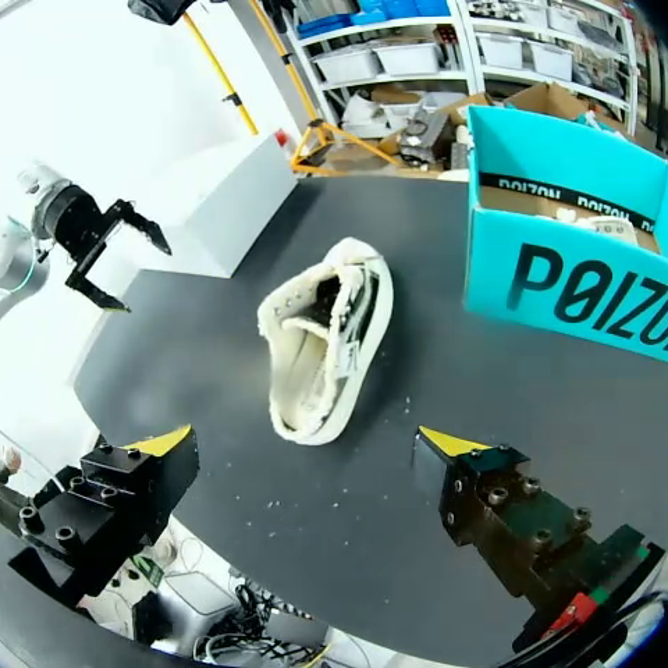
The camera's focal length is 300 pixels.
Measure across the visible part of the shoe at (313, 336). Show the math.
Actual size ~ 13.3 cm
Edge pixels: (258, 313), (371, 360)
Size in the image = sqrt((371 - 258)**2 + (360 - 313)**2) = 122 px
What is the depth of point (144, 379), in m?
0.47
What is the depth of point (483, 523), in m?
0.05
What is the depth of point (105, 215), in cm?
29.4
